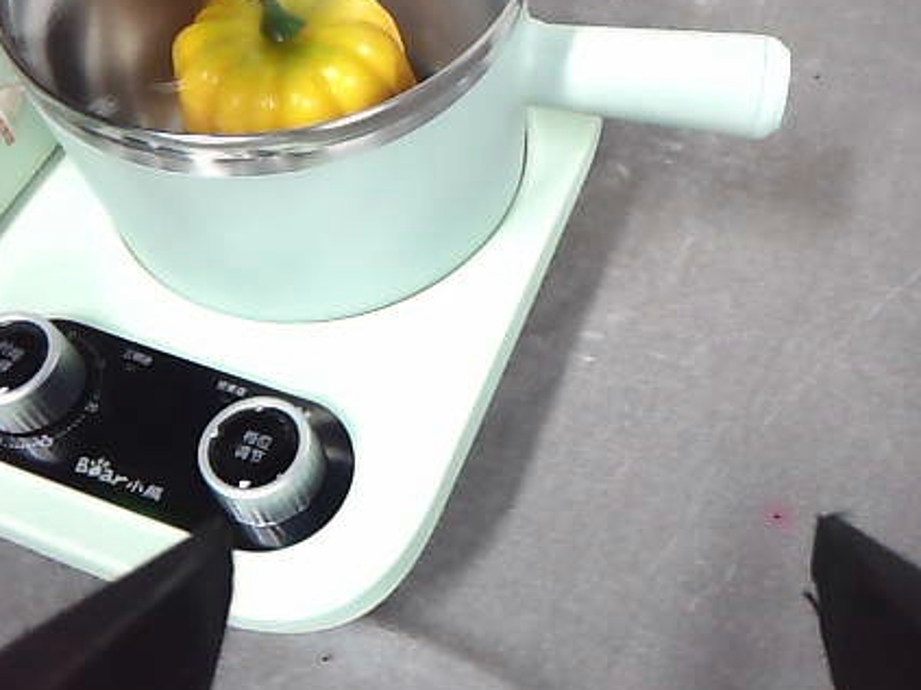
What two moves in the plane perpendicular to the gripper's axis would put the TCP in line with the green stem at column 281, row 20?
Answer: 7.9 cm to the left, then 4.6 cm up
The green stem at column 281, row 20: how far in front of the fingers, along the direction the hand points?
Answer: 23.4 cm
